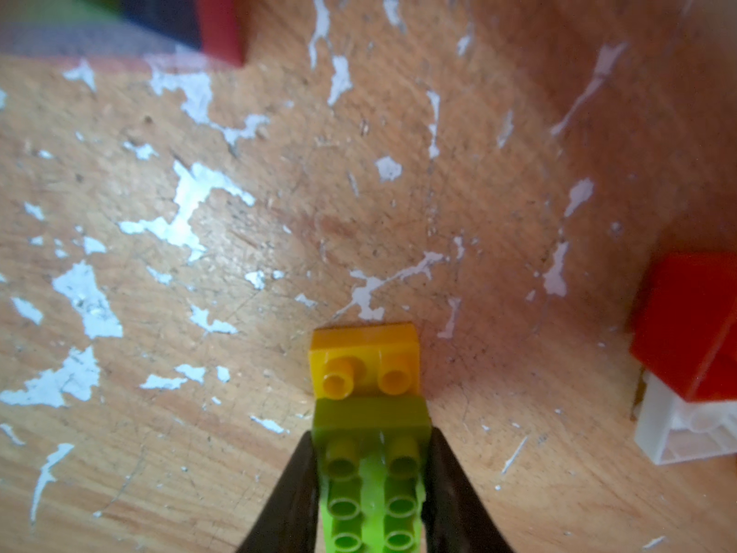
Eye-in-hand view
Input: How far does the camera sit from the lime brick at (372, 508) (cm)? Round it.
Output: about 9 cm
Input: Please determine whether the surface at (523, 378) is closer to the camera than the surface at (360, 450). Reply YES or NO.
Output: NO
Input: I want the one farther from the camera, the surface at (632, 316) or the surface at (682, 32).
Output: the surface at (632, 316)
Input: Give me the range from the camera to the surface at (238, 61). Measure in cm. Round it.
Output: about 7 cm
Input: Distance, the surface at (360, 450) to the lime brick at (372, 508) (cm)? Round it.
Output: about 2 cm
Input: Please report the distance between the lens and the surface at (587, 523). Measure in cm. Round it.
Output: about 14 cm
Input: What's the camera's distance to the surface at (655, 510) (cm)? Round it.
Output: about 14 cm
